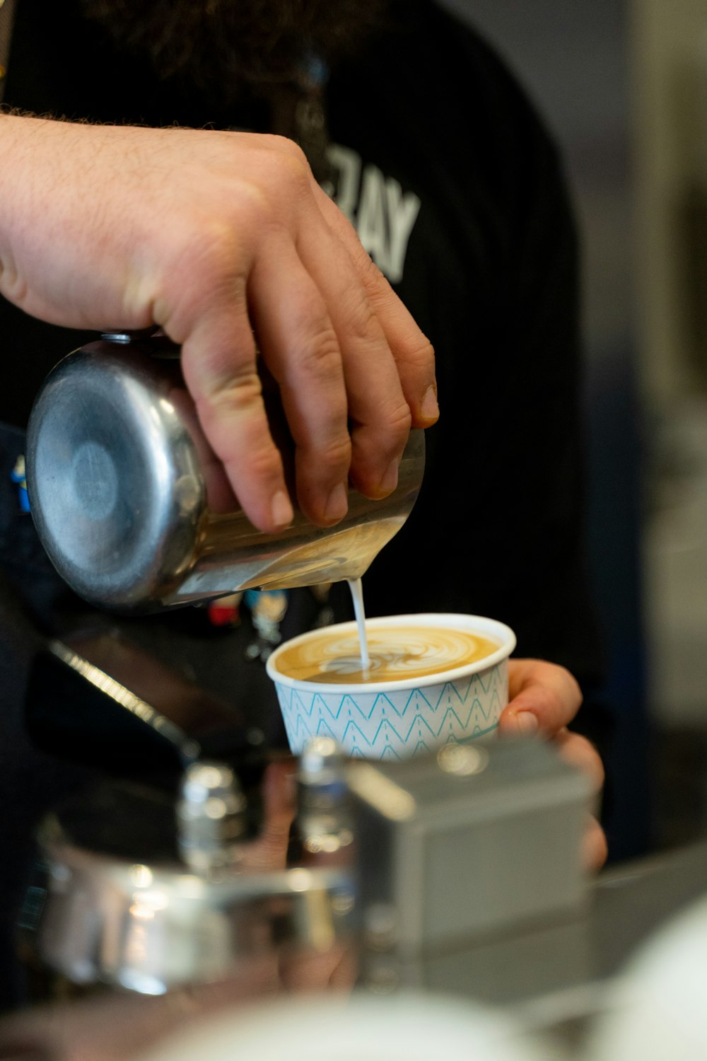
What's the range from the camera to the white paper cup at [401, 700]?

54.9 cm.

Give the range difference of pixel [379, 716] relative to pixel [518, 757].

15.9 cm.

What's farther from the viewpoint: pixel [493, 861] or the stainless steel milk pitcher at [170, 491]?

The stainless steel milk pitcher at [170, 491].

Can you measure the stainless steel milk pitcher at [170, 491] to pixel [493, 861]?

17.8 cm.

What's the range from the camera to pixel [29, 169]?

55.9 cm.

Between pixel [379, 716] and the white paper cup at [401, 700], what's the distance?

0.9 cm.

